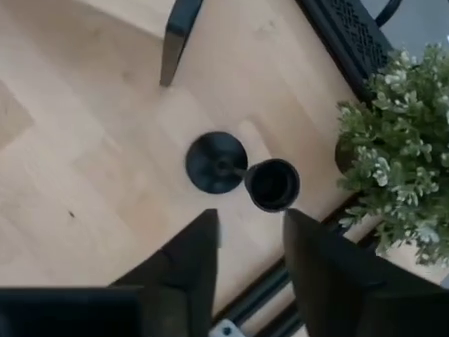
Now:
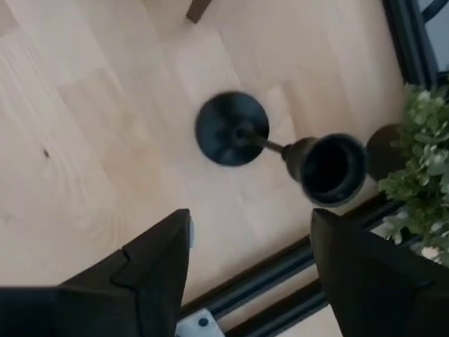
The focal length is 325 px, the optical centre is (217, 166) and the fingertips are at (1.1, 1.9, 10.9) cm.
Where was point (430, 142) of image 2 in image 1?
[363, 143]
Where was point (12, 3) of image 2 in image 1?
[27, 106]
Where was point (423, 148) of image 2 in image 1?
[358, 149]
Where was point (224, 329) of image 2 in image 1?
[249, 334]
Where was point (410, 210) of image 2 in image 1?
[369, 198]
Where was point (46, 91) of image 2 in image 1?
[62, 165]
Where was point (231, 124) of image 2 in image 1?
[213, 159]
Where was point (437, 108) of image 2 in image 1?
[360, 117]
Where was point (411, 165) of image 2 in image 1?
[354, 163]
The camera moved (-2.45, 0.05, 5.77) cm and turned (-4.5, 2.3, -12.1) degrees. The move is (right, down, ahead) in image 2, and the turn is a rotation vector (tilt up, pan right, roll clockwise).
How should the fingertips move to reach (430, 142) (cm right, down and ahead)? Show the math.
Match in image 1: (363, 143)
Lens distortion: small
Corrected for the turn = (363, 143) rotated by (4.5, -2.3, 12.1) degrees = (353, 147)
Shift in x = 353 - 430 = -77 px
Pixels from centre = 353 - 217 = 136 px
Depth = (focal length × move right - pixels from centre × move ahead) / shift = (325 × (-2.45) - 136 × 5.77) / (-77) = (-796.25 - 784.72) / (-77) = -1580.97 / (-77) = 20.5 cm
Right of the camera ≈ 13.6 cm
Down from the camera ≈ -1.5 cm
From the fingertips = (right, down, depth) - fingertips = (13.6, -1.5, 20.5) - (1.1, 1.9, 10.9) = (12.5, -3.4, 9.6) cm
Between the fingers? no
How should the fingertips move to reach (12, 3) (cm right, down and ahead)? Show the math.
Match in image 1: (27, 106)
Lens distortion: small
Corrected for the turn = (27, 106) rotated by (4.5, -2.3, 12.1) degrees = (25, 35)
Shift in y = 35 - 3 = 32 px
Pixels from centre = 35 - 166 = -131 px
Depth = (focal length × move down - pixels from centre × move ahead) / shift = (325 × 0.05 - (-131) × 5.77) / 32 = (16.25 - (-755.87)) / 32 = 772.12 / 32 = 24.1 cm
Right of the camera ≈ -15.4 cm
Down from the camera ≈ -12.3 cm
From the fingertips = (right, down, depth) - fingertips = (-15.4, -12.3, 24.1) - (1.1, 1.9, 10.9) = (-16.5, -14.2, 13.2) cm
Between the fingers? no
